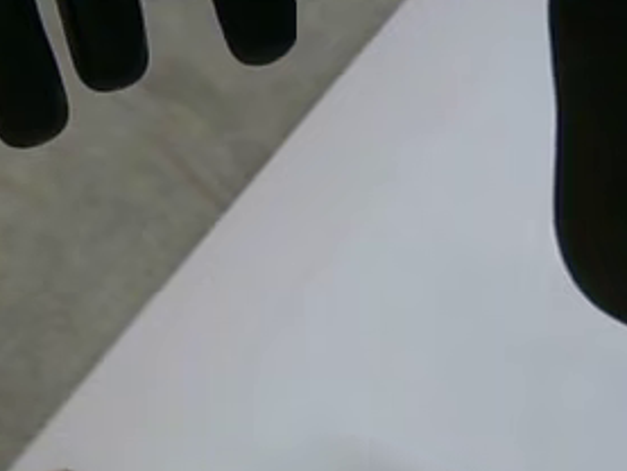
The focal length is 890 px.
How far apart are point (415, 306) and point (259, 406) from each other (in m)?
0.102

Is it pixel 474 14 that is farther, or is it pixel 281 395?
pixel 474 14

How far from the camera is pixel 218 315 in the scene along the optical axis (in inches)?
23.14

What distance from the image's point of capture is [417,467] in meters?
0.370

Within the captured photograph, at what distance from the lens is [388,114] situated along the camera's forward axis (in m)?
0.639

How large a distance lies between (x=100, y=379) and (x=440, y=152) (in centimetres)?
29.6

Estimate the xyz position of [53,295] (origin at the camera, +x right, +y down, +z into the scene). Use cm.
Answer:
(-19.4, 4.5, 64.5)

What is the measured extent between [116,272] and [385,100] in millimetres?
239

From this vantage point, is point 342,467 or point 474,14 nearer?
point 342,467

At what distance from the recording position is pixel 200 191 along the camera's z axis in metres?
0.700

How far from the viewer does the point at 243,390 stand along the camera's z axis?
502 mm

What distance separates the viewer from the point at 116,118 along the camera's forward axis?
2.159ft

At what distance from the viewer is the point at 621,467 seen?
31.1 centimetres

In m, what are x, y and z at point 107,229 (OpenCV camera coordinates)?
(-0.156, -0.004, 0.663)

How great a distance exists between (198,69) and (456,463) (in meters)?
0.422

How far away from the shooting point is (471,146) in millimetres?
528

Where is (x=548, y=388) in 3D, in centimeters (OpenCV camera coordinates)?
(9.2, 6.0, 35.7)

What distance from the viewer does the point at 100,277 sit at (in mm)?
664

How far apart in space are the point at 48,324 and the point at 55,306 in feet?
0.048

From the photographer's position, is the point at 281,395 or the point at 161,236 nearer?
the point at 281,395

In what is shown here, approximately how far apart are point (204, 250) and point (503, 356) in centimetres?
34.8
